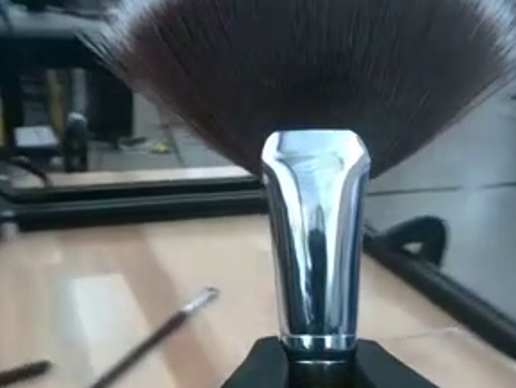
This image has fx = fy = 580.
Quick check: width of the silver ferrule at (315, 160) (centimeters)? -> 1.4 centimeters
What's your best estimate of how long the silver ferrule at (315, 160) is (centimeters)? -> 3.8 centimeters
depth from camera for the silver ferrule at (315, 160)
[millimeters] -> 95 millimeters
